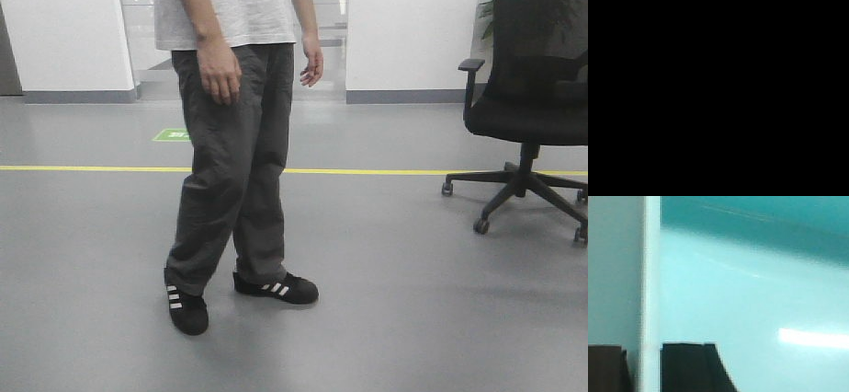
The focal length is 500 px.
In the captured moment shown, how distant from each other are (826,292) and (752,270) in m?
0.04

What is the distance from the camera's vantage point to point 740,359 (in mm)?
222

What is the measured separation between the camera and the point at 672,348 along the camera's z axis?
0.354 feet

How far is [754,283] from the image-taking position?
0.24m

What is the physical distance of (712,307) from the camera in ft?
0.74

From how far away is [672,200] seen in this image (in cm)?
24.4

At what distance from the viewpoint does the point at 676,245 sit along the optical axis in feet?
0.76

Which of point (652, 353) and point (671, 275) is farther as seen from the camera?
point (671, 275)

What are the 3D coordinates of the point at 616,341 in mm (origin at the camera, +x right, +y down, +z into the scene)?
(-25, 12, 123)

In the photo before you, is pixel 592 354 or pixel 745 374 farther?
pixel 745 374

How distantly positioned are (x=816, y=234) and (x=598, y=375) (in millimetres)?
203

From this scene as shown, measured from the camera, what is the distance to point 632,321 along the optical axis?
110 mm

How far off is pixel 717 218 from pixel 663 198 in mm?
30

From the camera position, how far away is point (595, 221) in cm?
19.6

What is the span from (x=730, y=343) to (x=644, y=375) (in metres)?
0.13

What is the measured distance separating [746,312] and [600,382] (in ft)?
0.47

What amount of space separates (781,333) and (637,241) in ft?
0.45

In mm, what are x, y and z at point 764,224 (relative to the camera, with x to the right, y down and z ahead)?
(24, -36, 267)

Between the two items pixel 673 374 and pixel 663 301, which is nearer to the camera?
pixel 673 374

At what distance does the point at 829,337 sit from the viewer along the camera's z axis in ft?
0.83

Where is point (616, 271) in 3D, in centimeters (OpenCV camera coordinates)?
(-2.8, -0.6, 13.8)
